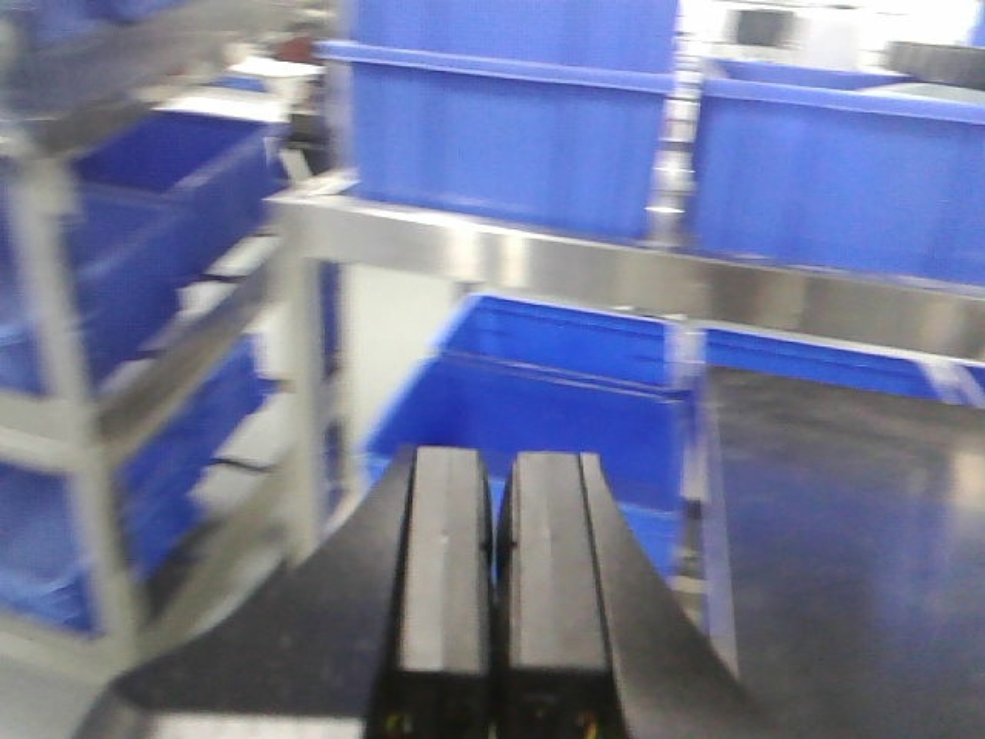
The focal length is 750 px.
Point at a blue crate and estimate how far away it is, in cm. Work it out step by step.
Position in the image: (542, 145)
Endpoints: (354, 127), (652, 158)
Span in the image = √((652 - 354)² + (158 - 127)²) = 300 px
True span ≈ 28.8 cm
Depth = focal length · true span / span in the image = 750 · 28.8 / 300 = 72.0 cm
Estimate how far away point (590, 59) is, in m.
0.69
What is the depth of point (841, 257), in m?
0.71
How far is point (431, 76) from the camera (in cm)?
71.5
